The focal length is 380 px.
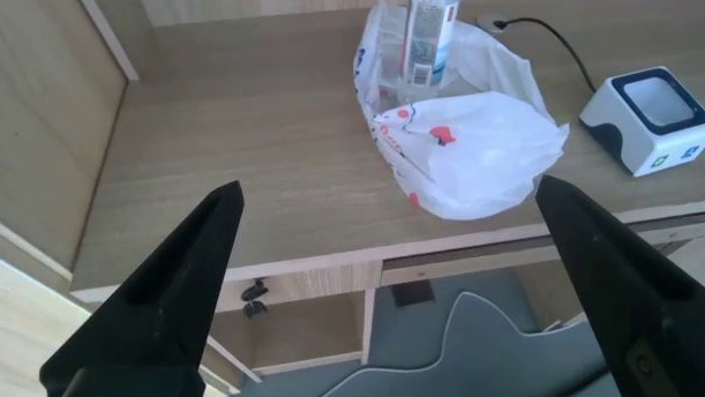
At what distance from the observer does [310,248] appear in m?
0.40

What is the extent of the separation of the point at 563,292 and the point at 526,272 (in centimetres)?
15.8

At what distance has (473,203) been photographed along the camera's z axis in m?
0.38

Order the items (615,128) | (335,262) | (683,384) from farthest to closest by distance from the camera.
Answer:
(615,128)
(335,262)
(683,384)

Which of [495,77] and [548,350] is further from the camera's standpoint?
[548,350]

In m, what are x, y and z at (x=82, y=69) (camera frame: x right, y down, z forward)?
(-0.315, -0.150, 0.449)

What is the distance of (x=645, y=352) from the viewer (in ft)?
0.26

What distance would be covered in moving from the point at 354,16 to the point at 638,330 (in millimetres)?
675

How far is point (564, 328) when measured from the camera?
1032 mm

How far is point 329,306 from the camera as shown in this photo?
0.94 m

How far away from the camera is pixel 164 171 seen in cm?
45.4

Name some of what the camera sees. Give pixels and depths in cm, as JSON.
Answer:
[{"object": "bag", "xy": [469, 155], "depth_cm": 34.7}]

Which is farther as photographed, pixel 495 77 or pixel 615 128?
pixel 495 77

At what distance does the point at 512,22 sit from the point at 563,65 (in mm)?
122

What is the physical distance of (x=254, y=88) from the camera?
1.789 ft

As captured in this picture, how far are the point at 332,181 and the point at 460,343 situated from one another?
0.78m

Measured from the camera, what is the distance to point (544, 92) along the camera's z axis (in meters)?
0.55

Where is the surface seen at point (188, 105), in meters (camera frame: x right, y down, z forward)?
(-0.222, -0.125, 0.522)
